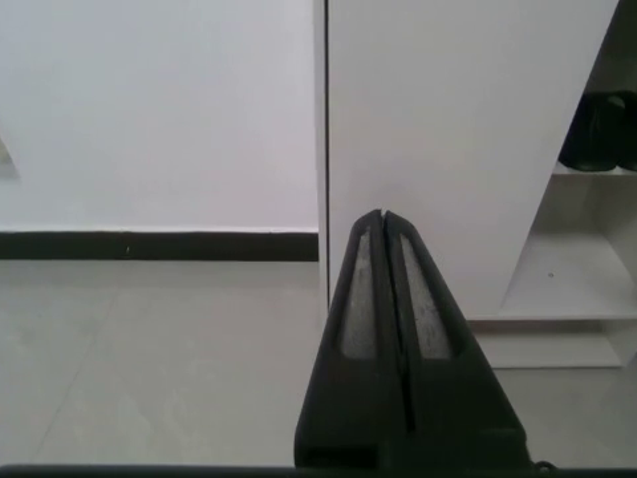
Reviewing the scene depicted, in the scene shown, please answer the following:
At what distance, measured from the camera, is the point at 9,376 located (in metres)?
0.76

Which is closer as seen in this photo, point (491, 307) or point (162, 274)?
point (491, 307)

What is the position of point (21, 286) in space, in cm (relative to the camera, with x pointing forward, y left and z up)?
(90.0, 59.7, -9.6)

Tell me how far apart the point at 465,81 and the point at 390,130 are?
88mm

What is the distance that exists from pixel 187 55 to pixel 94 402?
0.58 meters

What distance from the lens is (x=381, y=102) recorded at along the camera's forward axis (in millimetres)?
439

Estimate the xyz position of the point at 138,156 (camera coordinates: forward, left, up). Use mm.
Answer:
(806, 326, 151)

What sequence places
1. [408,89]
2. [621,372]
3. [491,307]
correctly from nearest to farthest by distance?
[408,89] → [491,307] → [621,372]

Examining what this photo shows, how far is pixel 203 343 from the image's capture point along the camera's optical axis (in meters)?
0.80

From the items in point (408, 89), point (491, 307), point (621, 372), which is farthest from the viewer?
point (621, 372)

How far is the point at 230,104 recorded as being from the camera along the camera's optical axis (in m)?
0.74

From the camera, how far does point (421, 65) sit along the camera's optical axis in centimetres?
41.5

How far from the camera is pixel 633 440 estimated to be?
673mm

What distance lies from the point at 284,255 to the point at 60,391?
46.0 centimetres

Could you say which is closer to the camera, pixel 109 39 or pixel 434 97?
pixel 434 97

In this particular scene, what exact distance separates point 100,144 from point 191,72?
0.23 metres

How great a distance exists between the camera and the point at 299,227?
2.939 ft

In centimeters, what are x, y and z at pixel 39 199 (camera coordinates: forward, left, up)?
(86.5, 54.0, 7.6)

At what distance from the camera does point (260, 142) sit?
783 millimetres

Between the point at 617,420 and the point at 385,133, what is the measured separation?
657 mm

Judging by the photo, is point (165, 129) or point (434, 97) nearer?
point (434, 97)

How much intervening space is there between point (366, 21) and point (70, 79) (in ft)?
1.84

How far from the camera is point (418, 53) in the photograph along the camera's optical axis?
0.41 m
